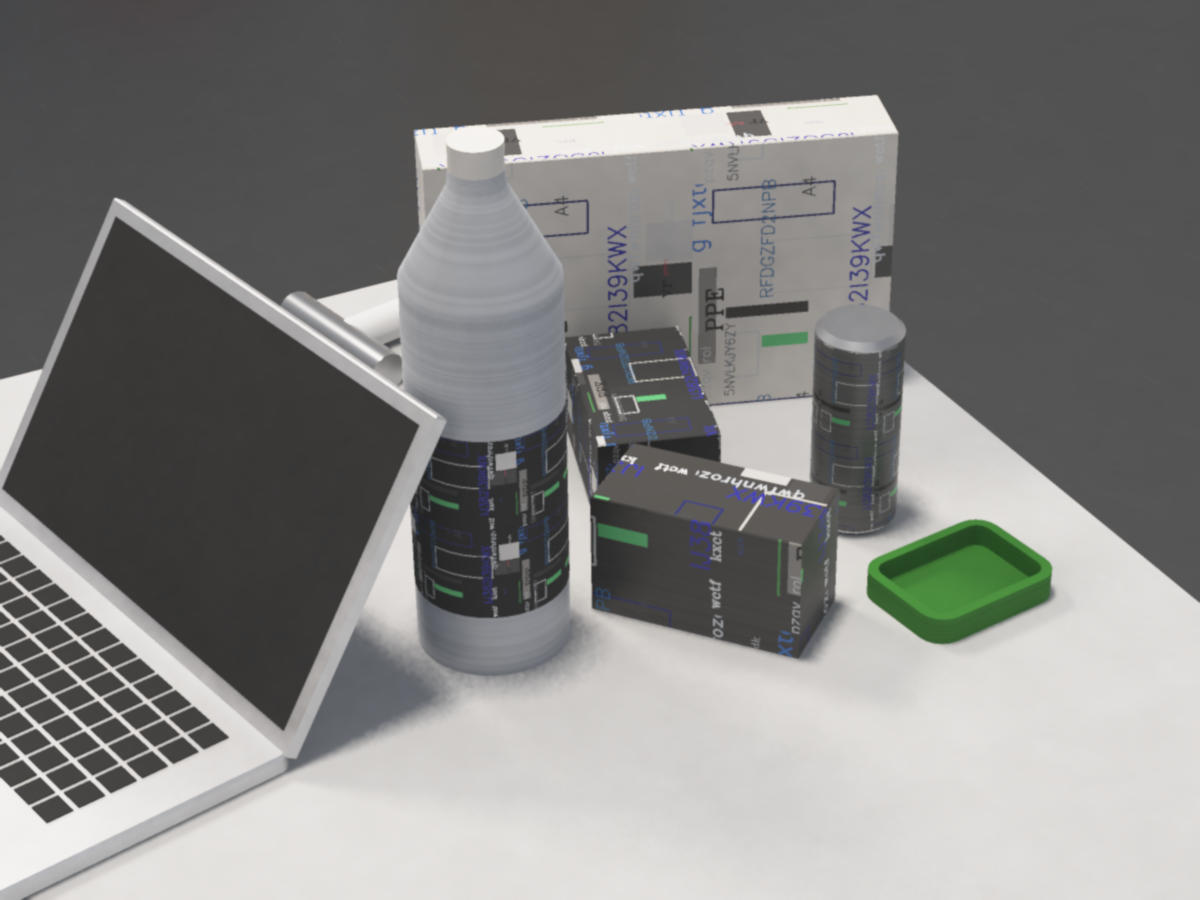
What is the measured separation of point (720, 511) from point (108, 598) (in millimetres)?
358

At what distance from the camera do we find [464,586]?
4.954 feet

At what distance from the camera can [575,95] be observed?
149.84 inches

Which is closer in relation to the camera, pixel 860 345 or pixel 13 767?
pixel 13 767

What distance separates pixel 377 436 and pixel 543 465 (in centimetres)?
9.2

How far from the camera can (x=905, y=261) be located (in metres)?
3.388

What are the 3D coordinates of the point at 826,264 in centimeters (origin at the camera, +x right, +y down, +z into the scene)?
(14.3, -11.7, 173.9)

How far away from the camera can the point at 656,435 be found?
163.1 centimetres

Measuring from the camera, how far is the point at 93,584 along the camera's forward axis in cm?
159.8

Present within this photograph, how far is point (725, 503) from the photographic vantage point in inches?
60.80

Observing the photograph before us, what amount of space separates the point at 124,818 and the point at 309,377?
0.849 ft

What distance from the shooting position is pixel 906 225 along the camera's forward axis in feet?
11.380

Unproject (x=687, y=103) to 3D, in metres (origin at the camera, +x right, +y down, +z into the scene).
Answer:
(0.120, -0.477, 3.780)

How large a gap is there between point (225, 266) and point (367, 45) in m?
0.675

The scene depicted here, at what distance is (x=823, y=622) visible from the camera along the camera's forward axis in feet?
5.184

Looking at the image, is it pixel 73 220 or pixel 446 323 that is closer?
pixel 446 323

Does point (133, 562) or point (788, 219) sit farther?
point (788, 219)
